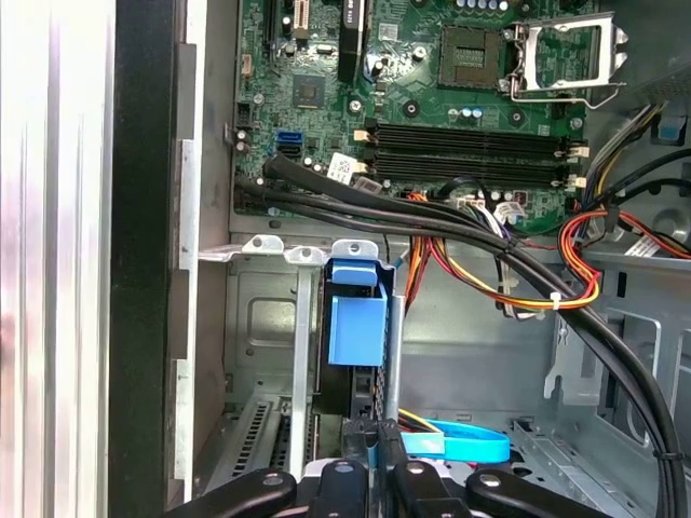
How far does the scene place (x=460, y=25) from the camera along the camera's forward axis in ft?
0.957

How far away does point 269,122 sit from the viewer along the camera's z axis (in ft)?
0.955

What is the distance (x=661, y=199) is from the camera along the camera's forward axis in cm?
31.7

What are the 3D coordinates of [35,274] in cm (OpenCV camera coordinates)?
(-22.8, 0.8, 31.0)

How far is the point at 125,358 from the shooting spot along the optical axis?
0.142 meters

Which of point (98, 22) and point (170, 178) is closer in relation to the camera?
point (170, 178)

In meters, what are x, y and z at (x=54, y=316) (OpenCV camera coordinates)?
(-0.216, 0.039, 0.314)

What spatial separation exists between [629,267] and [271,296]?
0.233m

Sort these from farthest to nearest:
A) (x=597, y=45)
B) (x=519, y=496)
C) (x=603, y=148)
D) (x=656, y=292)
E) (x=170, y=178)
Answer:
(x=603, y=148)
(x=597, y=45)
(x=656, y=292)
(x=170, y=178)
(x=519, y=496)

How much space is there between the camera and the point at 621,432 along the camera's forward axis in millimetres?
252

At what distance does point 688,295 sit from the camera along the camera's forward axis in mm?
210

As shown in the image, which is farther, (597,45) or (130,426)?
(597,45)

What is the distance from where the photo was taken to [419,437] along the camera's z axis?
155 mm

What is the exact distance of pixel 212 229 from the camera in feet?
0.832

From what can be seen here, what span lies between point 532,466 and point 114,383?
253 millimetres

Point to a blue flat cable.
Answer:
[459,440]

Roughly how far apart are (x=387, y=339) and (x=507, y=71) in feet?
0.740

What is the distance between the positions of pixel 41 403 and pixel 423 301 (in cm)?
29.8
